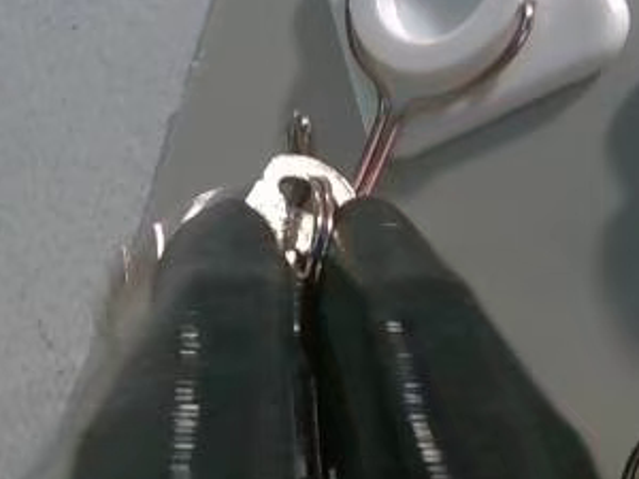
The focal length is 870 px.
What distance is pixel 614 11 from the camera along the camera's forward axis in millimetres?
116

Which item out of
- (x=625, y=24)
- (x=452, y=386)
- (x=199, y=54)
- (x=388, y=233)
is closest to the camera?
(x=452, y=386)

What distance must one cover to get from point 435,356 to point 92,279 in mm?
130

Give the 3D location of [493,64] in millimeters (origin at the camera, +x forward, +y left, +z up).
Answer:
(125, -24, 25)

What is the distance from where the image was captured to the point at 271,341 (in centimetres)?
7.0

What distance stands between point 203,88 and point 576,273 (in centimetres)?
8.3

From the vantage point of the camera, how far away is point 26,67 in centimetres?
20.9

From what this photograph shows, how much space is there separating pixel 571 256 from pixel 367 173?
0.033 m

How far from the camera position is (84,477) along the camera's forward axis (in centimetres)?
6.2

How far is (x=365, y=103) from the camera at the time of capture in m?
0.144

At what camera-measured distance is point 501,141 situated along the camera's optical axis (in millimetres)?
130

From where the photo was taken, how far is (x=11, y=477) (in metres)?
0.196

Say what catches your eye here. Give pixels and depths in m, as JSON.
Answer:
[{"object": "keys", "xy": [295, 207], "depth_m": 0.116}]

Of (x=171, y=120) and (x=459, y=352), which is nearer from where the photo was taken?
(x=459, y=352)

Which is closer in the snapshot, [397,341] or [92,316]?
[397,341]

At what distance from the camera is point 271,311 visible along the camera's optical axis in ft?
0.240

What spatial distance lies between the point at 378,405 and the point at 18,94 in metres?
0.170

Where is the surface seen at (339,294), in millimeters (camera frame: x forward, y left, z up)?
(81, -2, -5)
